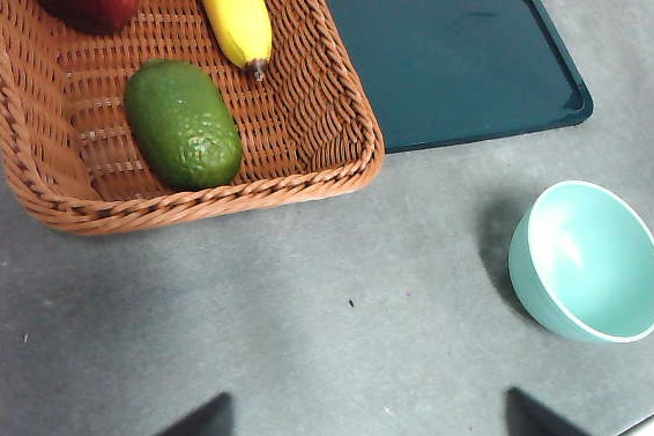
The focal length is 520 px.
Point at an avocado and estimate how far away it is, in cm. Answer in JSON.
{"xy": [184, 123], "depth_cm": 27.5}
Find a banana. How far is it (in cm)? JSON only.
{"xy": [242, 28], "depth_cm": 33.0}
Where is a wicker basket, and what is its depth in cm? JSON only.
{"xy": [329, 174], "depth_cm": 29.9}
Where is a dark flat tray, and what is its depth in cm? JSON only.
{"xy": [455, 64], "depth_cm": 46.0}
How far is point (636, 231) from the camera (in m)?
0.400
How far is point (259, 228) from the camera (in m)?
0.338
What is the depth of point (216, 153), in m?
0.281
